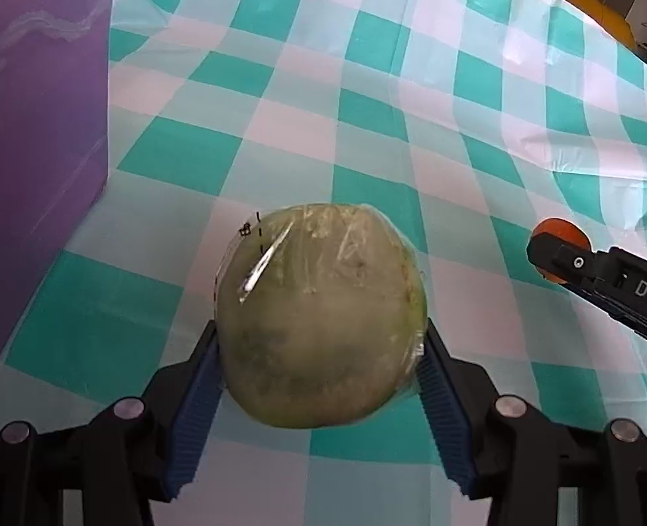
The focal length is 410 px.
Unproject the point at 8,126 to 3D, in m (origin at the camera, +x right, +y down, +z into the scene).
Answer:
(-0.084, -0.034, 0.080)

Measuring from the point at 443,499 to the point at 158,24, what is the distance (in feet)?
1.298

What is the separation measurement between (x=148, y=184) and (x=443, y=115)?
0.909 feet

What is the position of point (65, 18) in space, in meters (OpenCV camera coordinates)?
(-0.076, -0.069, 0.085)

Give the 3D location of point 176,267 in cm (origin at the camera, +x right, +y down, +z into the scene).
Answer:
(-6.1, 0.3, 16.2)

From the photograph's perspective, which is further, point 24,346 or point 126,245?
point 126,245

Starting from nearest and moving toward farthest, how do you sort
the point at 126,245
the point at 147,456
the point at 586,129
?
1. the point at 147,456
2. the point at 126,245
3. the point at 586,129

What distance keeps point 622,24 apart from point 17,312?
1841mm

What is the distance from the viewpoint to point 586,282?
0.536 ft

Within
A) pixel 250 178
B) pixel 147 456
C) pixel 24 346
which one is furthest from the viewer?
pixel 250 178

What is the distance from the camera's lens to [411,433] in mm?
146

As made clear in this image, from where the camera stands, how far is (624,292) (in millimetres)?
121

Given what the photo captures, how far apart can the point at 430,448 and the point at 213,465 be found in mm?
81

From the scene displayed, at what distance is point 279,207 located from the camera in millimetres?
205

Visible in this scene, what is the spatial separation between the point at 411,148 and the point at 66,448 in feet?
0.924

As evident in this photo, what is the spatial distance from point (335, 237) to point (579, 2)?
1.573 m

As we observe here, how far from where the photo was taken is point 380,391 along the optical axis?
0.096 metres

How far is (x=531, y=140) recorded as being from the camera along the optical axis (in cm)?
36.9

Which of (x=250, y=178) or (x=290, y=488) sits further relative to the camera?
(x=250, y=178)

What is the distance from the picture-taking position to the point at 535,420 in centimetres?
7.2

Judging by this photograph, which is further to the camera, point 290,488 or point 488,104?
point 488,104

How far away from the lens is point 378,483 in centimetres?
13.0

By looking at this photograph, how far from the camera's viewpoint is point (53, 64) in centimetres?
9.0
